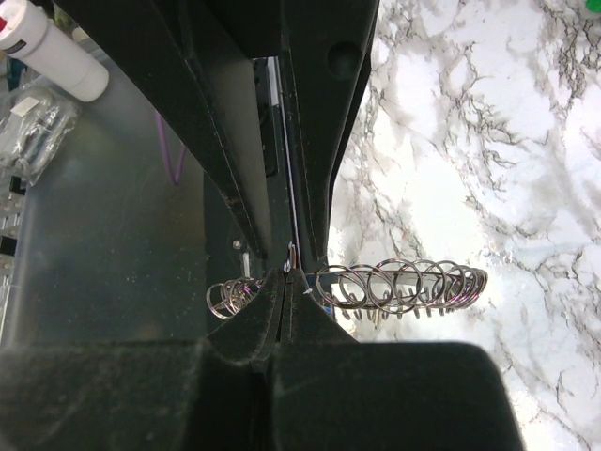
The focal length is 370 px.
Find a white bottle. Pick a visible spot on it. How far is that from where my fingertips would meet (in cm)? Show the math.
Where the fingertips would meet: pixel (287, 276), depth ≈ 14.9 cm
White bottle: pixel (30, 38), depth ≈ 54.7 cm
Ahead = object depth - fingertip depth = 54.7 - 14.9 = 39.8 cm
Right of the fingertips ≈ -40.2 cm
Down from the fingertips ≈ -30.3 cm
Distance = √(ahead² + right² + down²) = √(39.8² + (-40.2)² + (-30.3)²) = 64.2 cm
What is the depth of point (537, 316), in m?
0.340
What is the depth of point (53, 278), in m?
0.576
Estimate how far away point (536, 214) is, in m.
0.366
